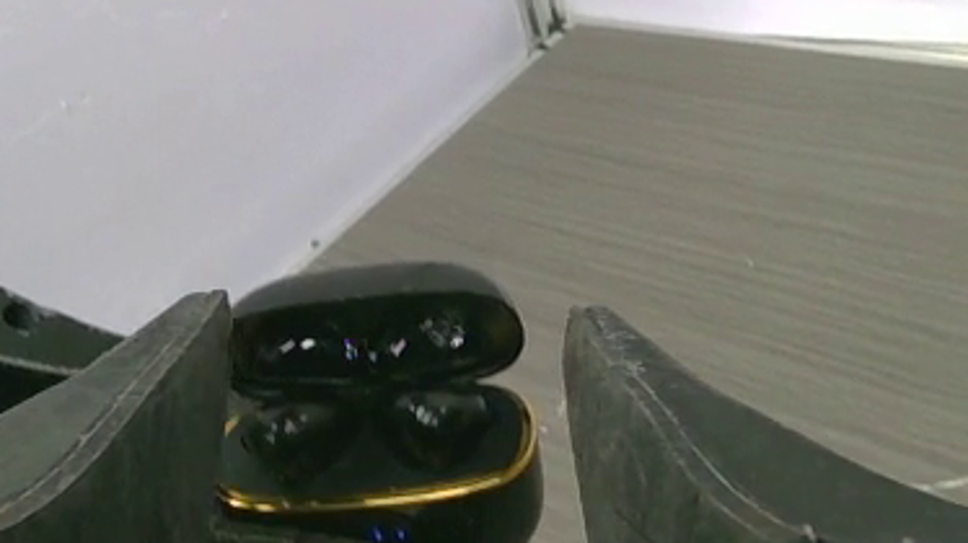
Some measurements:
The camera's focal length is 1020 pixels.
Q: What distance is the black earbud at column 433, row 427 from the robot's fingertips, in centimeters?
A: 1.8 cm
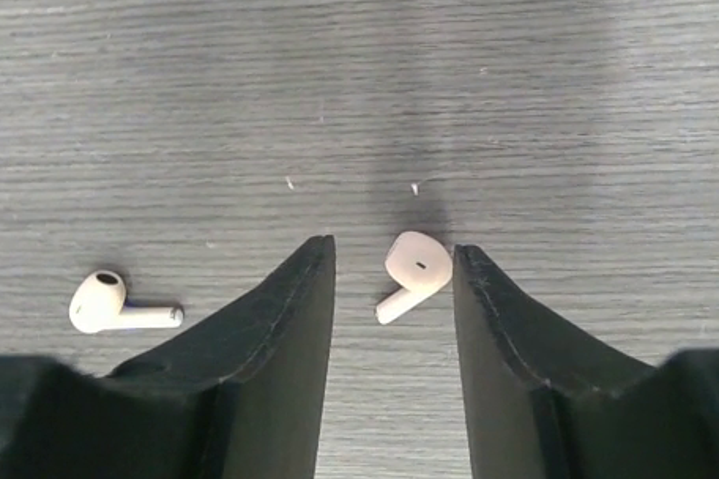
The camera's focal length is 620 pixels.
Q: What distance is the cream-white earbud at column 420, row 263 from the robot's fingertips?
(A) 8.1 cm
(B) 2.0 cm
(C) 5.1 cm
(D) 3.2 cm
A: (B)
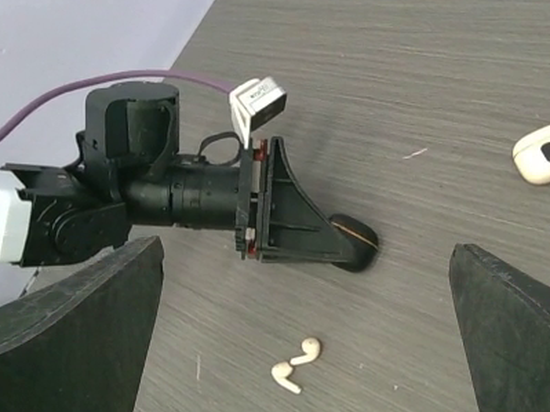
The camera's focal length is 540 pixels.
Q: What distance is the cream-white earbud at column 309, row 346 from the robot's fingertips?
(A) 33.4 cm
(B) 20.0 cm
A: (A)
